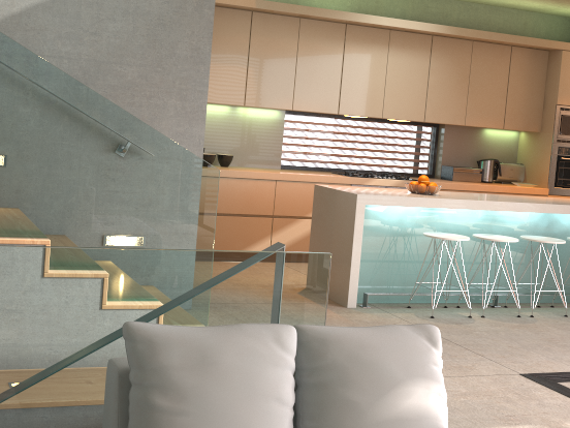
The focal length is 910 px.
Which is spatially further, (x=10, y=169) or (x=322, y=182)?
(x=322, y=182)

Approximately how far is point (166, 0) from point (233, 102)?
2.73 metres

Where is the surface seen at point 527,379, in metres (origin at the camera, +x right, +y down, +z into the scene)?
(1.46, 0.99, 5.54)

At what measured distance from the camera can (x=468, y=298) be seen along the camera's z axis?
7.87 meters

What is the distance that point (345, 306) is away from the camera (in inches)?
286

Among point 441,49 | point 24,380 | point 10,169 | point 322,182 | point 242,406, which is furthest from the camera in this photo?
point 441,49

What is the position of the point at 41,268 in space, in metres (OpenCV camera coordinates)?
(-0.75, 0.17, 2.84)

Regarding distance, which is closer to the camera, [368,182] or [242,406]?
[242,406]

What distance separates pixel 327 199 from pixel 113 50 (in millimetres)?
2287

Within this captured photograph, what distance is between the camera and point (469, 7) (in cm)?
1040

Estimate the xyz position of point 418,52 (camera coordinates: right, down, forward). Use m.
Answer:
(1.44, -1.74, 9.76)

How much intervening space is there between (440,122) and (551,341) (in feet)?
12.7

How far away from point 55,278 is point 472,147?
838cm

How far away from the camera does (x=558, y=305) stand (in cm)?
813

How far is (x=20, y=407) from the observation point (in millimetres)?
2866

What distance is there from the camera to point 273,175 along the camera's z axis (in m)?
9.04

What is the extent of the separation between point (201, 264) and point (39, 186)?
2.14 m

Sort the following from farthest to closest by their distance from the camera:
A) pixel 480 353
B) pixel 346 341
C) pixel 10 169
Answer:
pixel 480 353 → pixel 10 169 → pixel 346 341

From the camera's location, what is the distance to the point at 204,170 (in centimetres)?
523

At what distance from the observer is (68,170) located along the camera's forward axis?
493cm

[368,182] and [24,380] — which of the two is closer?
[24,380]

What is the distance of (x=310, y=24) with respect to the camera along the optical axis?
9234 mm

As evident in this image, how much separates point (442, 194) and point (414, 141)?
2.72m
